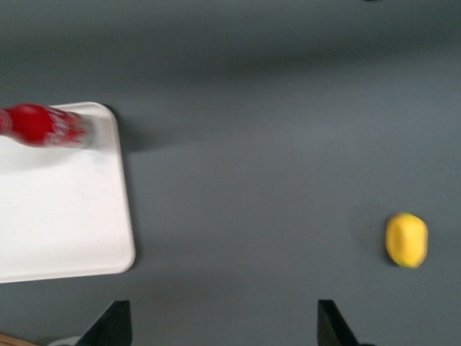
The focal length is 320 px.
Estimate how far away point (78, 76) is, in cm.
46.9
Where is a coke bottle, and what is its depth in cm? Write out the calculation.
Location: (34, 125)
Edges: (32, 145), (33, 104)
Span in the image = √((33 − 32)² + (145 − 104)²) = 41 px
Real span ≈ 4.3 cm
Distance = focal length × real span / span in the image = 320 × 4.3 / 41 = 33.6 cm
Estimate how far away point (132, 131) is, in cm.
47.9
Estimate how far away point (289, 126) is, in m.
0.479
